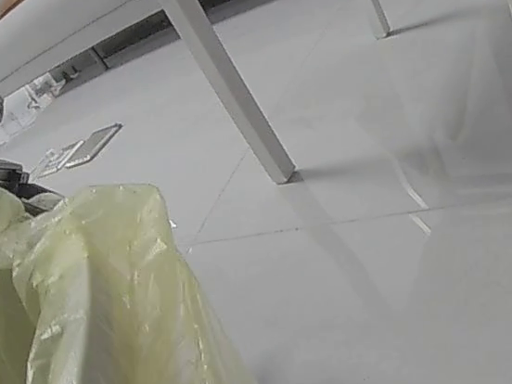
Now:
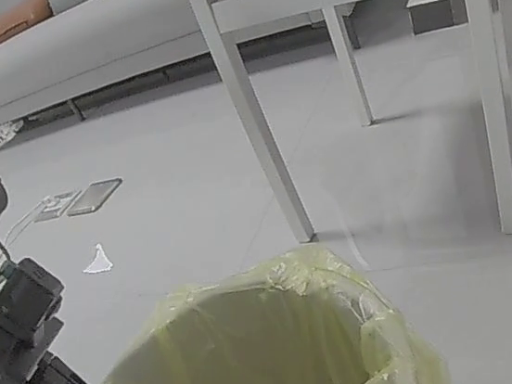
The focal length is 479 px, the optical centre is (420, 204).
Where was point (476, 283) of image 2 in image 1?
[498, 238]
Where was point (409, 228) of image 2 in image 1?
[414, 159]
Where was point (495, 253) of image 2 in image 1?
out of view
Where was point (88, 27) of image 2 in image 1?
out of view
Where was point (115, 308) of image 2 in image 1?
hidden
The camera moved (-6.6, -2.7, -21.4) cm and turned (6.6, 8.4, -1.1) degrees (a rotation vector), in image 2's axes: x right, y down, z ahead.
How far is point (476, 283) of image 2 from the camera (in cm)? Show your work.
Match in image 1: (498, 238)
Lens distortion: small
With the camera's turn undone = (498, 238) rotated by (-6.6, -8.4, 1.1) degrees = (426, 294)
Shift in x = 426 - 476 = -50 px
Pixels from centre = 426 - 420 = 6 px
Depth = (focal length * move right - pixels from centre * move ahead) / shift = (479 * (-6.6) - 6 * (-21.4)) / (-50) = (-3161.4 - (-128.4)) / (-50) = -3033 / (-50) = 60.7 cm
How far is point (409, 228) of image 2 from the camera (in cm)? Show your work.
Match in image 1: (414, 159)
Lens distortion: small
With the camera's turn undone = (414, 159) rotated by (-6.6, -8.4, 1.1) degrees = (344, 213)
Shift in x = 344 - 409 = -65 px
Pixels from centre = 344 - 420 = -76 px
Depth = (focal length * move right - pixels from centre * move ahead) / shift = (479 * (-6.6) - (-76) * (-21.4)) / (-65) = (-3161.4 - 1626.4) / (-65) = -4787.8 / (-65) = 73.7 cm
